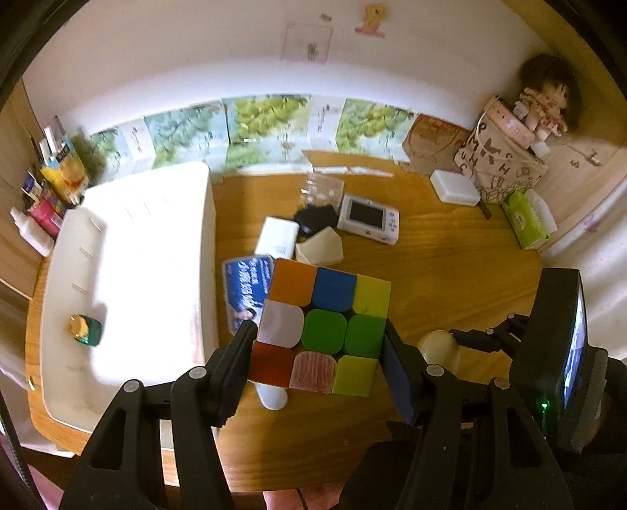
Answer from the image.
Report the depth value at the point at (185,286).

27.6 centimetres

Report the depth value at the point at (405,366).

7.7 centimetres

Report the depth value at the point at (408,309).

30.6 centimetres

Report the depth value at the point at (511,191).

41.1 centimetres

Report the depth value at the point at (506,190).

40.9 centimetres

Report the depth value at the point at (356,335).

9.7 centimetres

